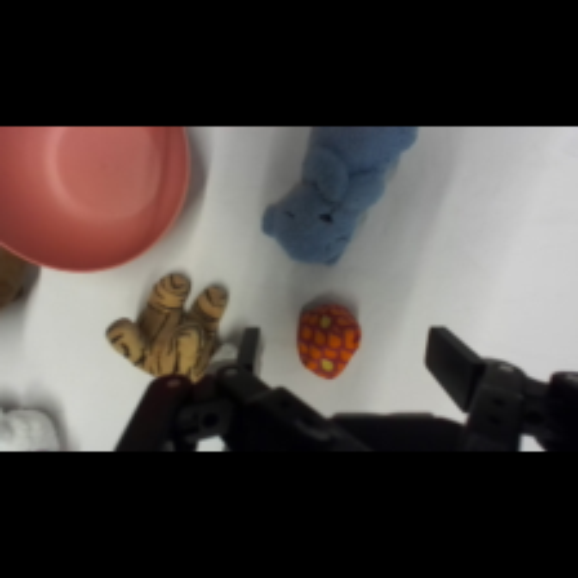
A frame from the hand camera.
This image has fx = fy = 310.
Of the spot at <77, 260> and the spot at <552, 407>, the spot at <552, 407> is higher.
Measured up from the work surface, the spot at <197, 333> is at 6.0 centimeters.
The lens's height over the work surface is 31.2 centimeters.
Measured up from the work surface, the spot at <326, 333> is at 5.0 centimeters.
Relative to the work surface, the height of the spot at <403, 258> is 0.0 centimeters.
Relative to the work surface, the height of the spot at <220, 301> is 2.1 centimeters.
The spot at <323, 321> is 4.3 centimeters above the work surface.
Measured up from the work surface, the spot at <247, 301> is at 0.0 centimeters.
